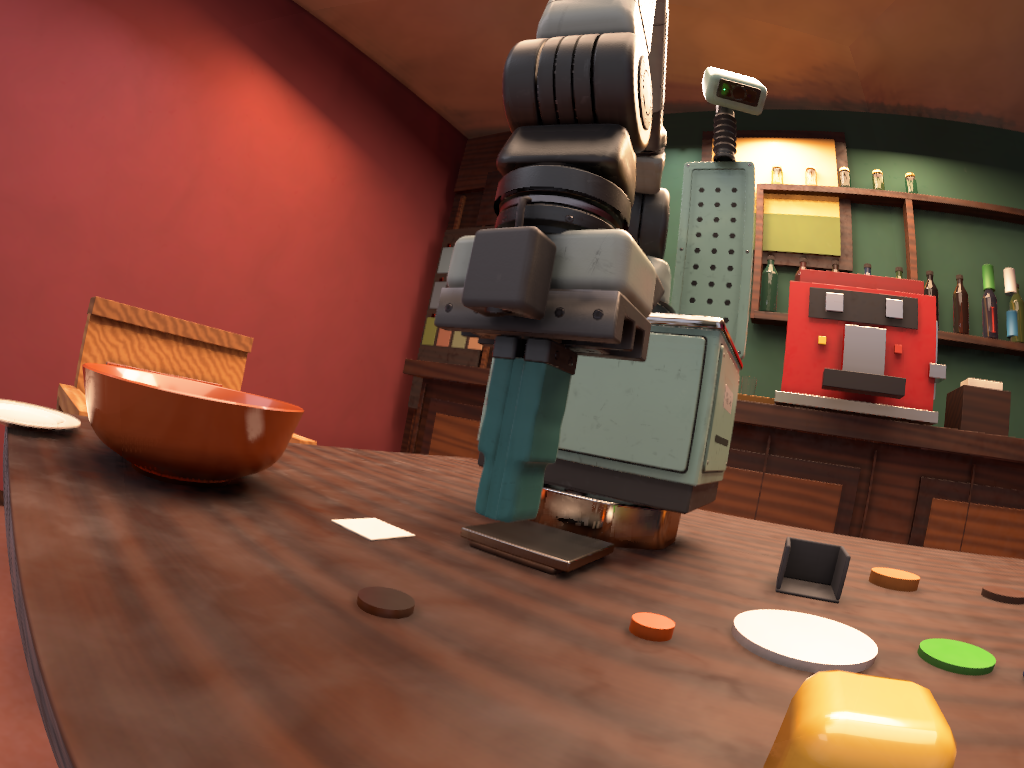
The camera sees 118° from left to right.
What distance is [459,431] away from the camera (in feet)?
7.903

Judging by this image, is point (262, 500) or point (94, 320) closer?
point (262, 500)

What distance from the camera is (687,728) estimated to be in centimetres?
15.4

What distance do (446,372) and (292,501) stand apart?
6.721ft

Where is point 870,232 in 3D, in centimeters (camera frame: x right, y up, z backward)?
(193.9, 81.9, -212.9)

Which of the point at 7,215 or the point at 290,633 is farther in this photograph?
the point at 7,215

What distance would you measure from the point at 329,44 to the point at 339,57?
121mm

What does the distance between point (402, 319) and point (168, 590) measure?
354.2cm

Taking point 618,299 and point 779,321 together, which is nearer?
point 618,299

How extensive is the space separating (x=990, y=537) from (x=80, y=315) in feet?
12.788

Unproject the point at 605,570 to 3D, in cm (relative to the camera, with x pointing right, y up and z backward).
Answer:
(7.7, -15.3, -38.6)

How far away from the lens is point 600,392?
1.615ft

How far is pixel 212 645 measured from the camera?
0.486 ft

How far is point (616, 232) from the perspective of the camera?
201 millimetres

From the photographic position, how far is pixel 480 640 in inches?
8.60

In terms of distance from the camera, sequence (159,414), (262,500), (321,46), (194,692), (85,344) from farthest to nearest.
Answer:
(321,46) → (85,344) → (262,500) → (159,414) → (194,692)

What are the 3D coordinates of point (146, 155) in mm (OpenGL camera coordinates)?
(-1839, 1150, -1854)

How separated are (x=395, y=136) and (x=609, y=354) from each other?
3.628 meters

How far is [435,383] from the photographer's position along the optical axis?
2574mm

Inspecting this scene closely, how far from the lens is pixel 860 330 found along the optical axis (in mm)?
1450

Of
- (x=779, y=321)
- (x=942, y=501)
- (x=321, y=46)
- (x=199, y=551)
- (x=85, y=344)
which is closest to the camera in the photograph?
(x=199, y=551)

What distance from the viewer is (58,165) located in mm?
1471

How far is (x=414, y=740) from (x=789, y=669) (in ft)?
0.660
